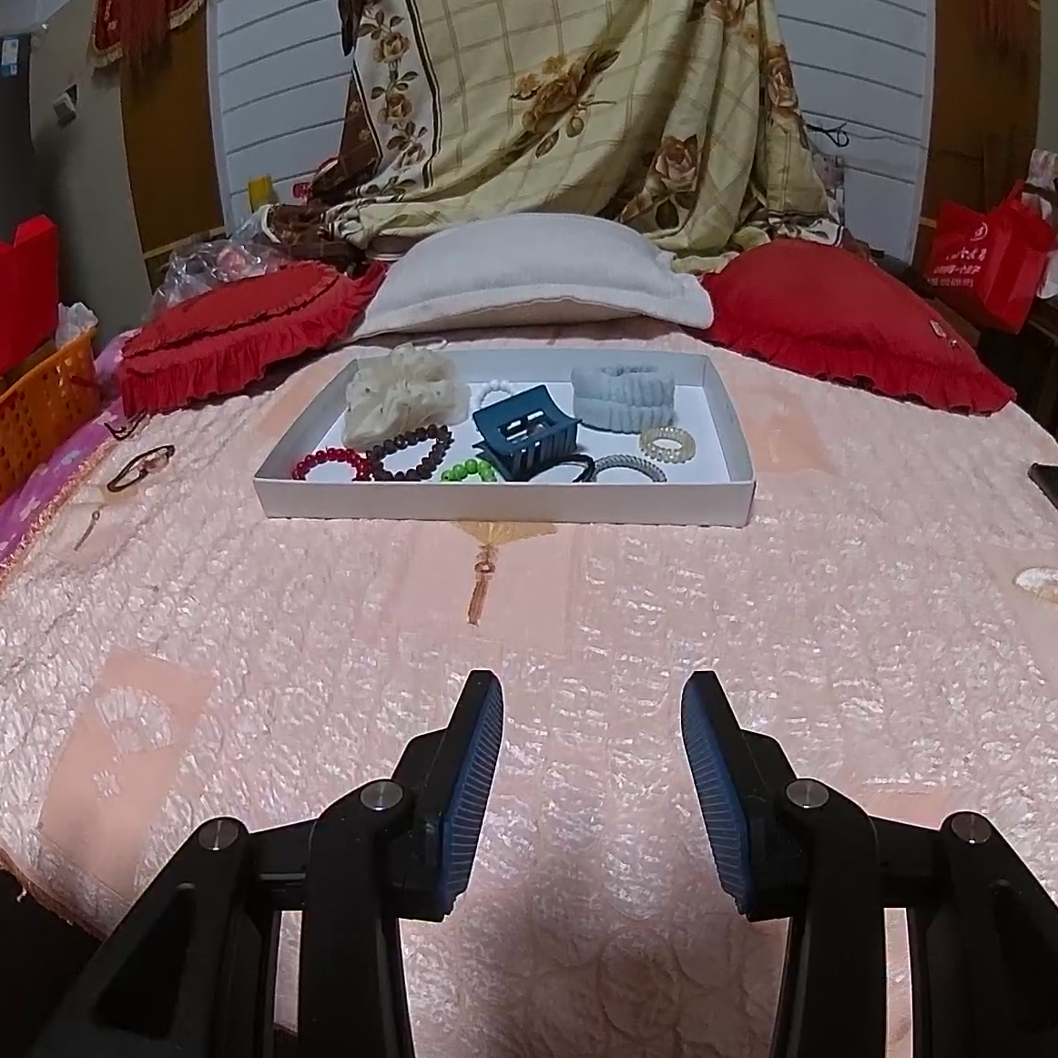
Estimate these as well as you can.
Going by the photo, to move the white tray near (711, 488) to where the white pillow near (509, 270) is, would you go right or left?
left
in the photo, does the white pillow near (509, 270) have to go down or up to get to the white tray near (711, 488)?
down
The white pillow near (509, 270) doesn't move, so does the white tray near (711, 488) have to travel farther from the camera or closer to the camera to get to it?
farther
